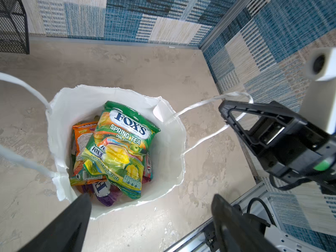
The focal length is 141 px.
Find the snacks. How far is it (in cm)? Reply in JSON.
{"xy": [122, 142], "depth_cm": 28.6}
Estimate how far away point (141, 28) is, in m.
0.60
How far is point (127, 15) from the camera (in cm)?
53.4
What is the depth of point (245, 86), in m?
0.67
